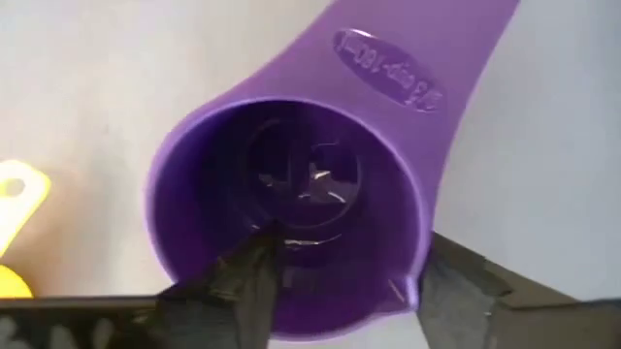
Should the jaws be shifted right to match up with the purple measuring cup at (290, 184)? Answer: no
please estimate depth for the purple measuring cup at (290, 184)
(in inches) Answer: 5.3 inches
